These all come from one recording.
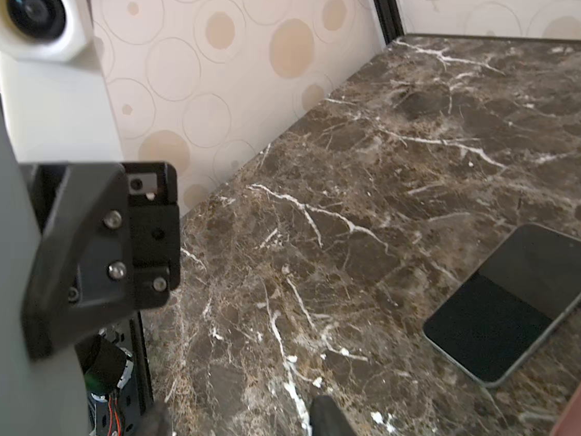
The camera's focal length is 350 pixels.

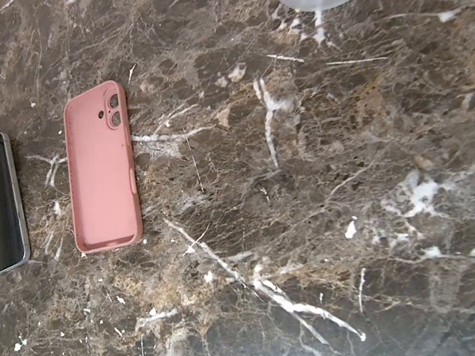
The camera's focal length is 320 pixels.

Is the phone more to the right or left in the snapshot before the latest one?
Right
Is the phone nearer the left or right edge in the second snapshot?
Left
